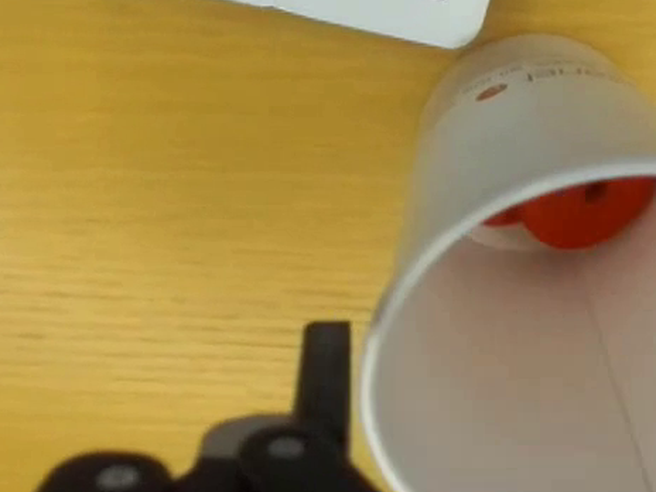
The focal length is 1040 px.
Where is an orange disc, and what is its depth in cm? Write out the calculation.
Location: (581, 214)
Endpoints: (530, 232), (655, 194)
Span in pixels = sqrt((655 - 530)^2 + (232 - 194)^2) = 131 px
Physical span ≈ 3.4 cm
Depth = focal length * physical span / span in pixels = 1040 * 3.4 / 131 = 27.0 cm
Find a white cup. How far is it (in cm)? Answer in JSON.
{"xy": [557, 359], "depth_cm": 24.6}
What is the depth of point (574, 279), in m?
0.274
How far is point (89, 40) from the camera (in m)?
0.266
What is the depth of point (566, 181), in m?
0.162
